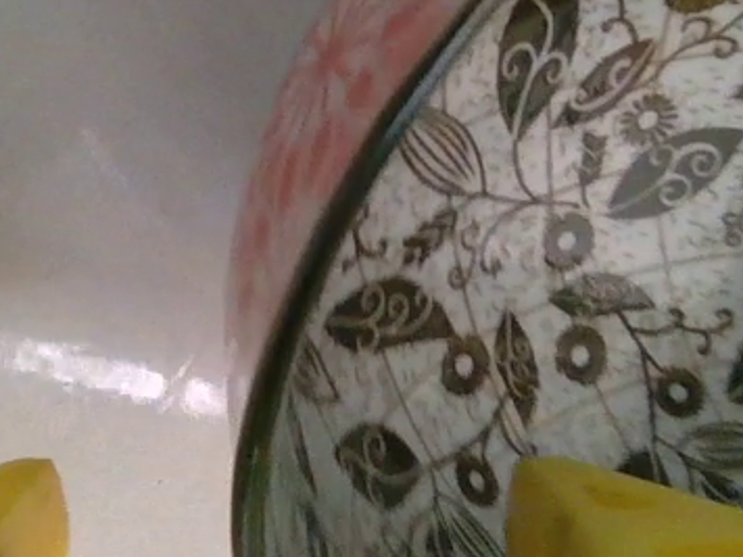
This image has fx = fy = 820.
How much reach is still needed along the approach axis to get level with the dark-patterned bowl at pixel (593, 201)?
43 millimeters along the approach axis.
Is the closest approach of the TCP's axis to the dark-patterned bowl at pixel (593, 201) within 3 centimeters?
no
